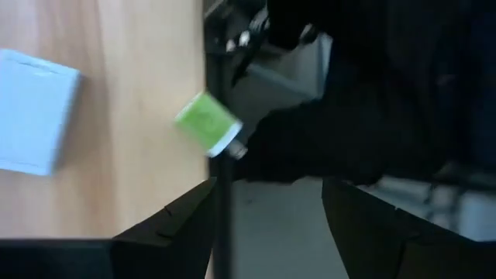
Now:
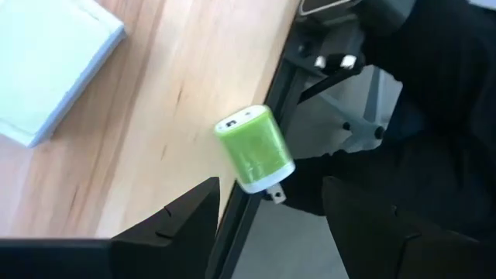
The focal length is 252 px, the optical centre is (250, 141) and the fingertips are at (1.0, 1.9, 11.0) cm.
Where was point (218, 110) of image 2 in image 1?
[172, 107]
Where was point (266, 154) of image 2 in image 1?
[216, 121]
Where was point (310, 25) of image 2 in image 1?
[214, 22]
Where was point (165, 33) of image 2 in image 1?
[112, 65]
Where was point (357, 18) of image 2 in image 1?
[236, 7]
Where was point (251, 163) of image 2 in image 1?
[207, 133]
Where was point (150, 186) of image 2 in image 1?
[145, 181]
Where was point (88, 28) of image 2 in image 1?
[51, 80]
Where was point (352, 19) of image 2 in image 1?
[235, 8]
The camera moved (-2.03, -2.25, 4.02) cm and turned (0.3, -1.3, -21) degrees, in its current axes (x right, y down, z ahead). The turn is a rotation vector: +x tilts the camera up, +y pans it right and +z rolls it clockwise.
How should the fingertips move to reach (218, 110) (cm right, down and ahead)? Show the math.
Same point in image 1: (172, 107)
Lens distortion: small
Corrected for the turn = (172, 107) rotated by (-0.3, 1.3, 21) degrees = (195, 84)
Disparity in y = 84 - 110 = -26 px
Pixels from centre = 84 - 141 = -57 px
Depth = (focal length × move down - pixels from centre × move ahead) / disparity = (252 × (-2.25) - (-57) × 4.02) / (-26) = (-567 - (-229.14)) / (-26) = -337.86 / (-26) = 13.0 cm
Right of the camera = (x - centre x) × depth / focal length = (218 - 250) × 13.0 / 252 = -1.7 cm
Down from the camera = (y - centre y) × depth / focal length = (110 - 141) × 13.0 / 252 = -1.6 cm
From the fingertips = (right, down, depth) - fingertips = (-1.7, -1.6, 13.0) - (1.0, 1.9, 11.0) = (-2.7, -3.5, 2.0) cm
Between the fingers? no
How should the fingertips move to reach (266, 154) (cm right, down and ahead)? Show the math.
Same point in image 1: (216, 121)
Lens distortion: small
Corrected for the turn = (216, 121) rotated by (-0.3, 1.3, 21) degrees = (231, 113)
Disparity in y = 113 - 154 = -41 px
Pixels from centre = 113 - 141 = -28 px
Depth = (focal length × move down - pixels from centre × move ahead) / disparity = (252 × (-2.25) - (-28) × 4.02) / (-41) = (-567 - (-112.56)) / (-41) = -454.44 / (-41) = 11.1 cm
Right of the camera = (x - centre x) × depth / focal length = (266 - 250) × 11.1 / 252 = 0.7 cm
Down from the camera = (y - centre y) × depth / focal length = (154 - 141) × 11.1 / 252 = 0.6 cm
From the fingertips = (right, down, depth) - fingertips = (0.7, 0.6, 11.1) - (1.0, 1.9, 11.0) = (-0.3, -1.3, 0.1) cm
Between the fingers? maybe
